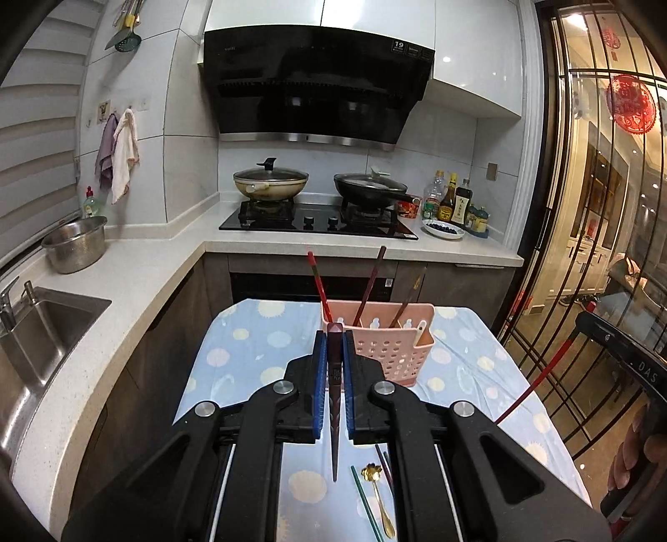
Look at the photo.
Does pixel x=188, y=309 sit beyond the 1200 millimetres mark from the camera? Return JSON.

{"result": false}

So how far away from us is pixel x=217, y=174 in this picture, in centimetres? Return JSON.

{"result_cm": 120.4}

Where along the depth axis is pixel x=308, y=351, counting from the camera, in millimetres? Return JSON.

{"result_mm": 475}

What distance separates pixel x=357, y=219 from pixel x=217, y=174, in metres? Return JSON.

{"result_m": 0.791}

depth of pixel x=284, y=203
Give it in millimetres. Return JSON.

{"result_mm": 1090}

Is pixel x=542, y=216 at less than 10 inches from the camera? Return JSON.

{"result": false}

